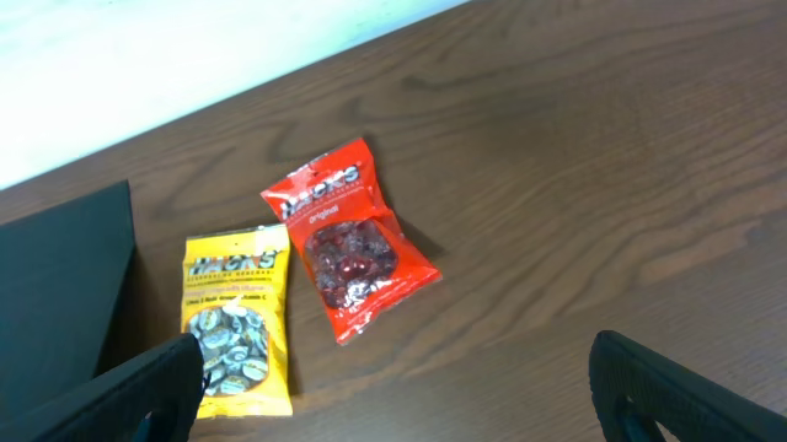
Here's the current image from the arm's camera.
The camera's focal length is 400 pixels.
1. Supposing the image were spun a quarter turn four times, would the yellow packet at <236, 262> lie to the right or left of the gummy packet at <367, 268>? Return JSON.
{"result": "left"}
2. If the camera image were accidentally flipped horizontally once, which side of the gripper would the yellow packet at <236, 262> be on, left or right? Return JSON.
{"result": "right"}
